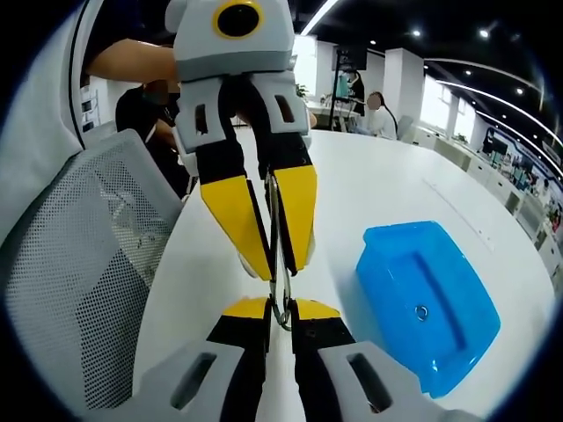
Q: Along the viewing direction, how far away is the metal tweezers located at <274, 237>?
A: 83 mm.
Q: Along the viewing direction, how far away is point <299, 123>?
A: 93 mm.
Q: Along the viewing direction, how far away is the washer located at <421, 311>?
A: 136 mm.
